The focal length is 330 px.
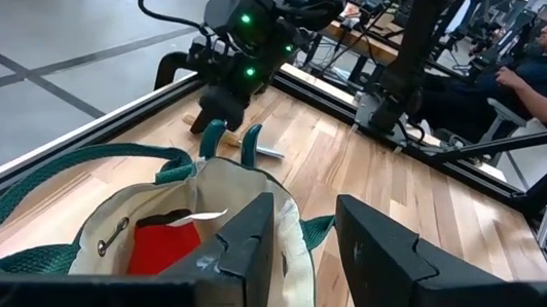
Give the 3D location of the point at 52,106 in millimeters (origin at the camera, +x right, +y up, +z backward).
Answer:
(-1218, 261, -1834)

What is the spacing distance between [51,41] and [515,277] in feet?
9.350

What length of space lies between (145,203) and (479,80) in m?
2.030

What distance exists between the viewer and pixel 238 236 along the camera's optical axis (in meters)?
0.074

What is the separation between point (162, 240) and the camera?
23.4 cm

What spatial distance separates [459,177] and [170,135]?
0.629m

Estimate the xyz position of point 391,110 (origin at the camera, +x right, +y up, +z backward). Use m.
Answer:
(0.260, 0.095, -0.735)

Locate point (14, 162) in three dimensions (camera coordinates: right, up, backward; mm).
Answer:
(-281, -10, -360)

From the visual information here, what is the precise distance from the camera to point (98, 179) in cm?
39.5

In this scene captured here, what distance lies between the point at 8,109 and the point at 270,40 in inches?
72.86

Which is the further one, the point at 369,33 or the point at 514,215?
the point at 369,33

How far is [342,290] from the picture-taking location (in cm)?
39.4

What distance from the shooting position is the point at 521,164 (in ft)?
9.780

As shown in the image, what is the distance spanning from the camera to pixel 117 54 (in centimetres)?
256.0

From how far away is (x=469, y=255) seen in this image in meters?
0.541

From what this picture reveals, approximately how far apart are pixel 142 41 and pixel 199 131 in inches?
107.85

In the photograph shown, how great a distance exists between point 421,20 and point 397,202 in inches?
12.96

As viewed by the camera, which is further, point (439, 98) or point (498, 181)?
point (439, 98)

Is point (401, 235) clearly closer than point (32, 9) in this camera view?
Yes

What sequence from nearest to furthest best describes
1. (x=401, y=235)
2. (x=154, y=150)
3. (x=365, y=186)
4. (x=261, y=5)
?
(x=401, y=235), (x=154, y=150), (x=261, y=5), (x=365, y=186)

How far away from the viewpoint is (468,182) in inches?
29.33

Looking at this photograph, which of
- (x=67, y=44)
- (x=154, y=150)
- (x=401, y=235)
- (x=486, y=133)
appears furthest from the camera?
(x=67, y=44)

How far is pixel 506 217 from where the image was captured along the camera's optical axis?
69.4 cm
